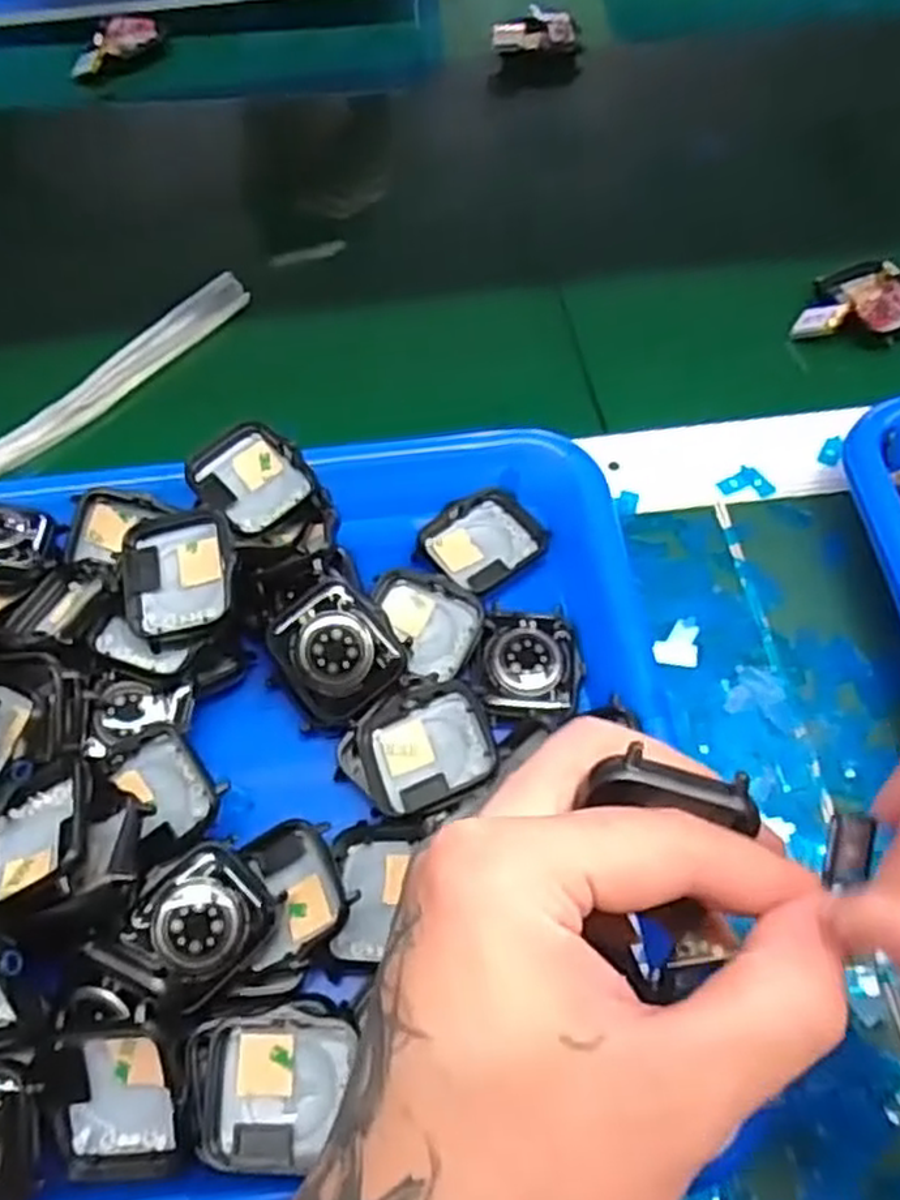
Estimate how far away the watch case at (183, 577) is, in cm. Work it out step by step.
Opposite edges: (178, 513), (178, 642)
Physical size: about 4.4 cm
Size in the image = 642 - 513 = 129 px
Focal length: about 910 px
Depth = focal length * physical size / size in the image = 910 * 4.4 / 129 = 31.0 cm
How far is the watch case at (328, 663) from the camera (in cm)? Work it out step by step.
Opposite edges: (292, 602), (374, 701)
Physical size: about 4.4 cm
Size in the image = sqrt((374 - 292)^2 + (701 - 602)^2) = 129 px
Depth = focal length * physical size / size in the image = 910 * 4.4 / 129 = 31.0 cm
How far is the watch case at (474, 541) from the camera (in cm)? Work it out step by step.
Opposite edges: (437, 571), (515, 498)
Physical size: about 4.1 cm
Size in the image = sqrt((515 - 437)^2 + (571 - 498)^2) = 107 px
Depth = focal length * physical size / size in the image = 910 * 4.1 / 107 = 34.9 cm
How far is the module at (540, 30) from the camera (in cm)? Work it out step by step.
Opposite edges: (490, 33), (579, 30)
Physical size: about 5.3 cm
Size in the image = sqrt((579 - 490)^2 + (33 - 30)^2) = 89 px
Depth = focal length * physical size / size in the image = 910 * 5.3 / 89 = 54.2 cm
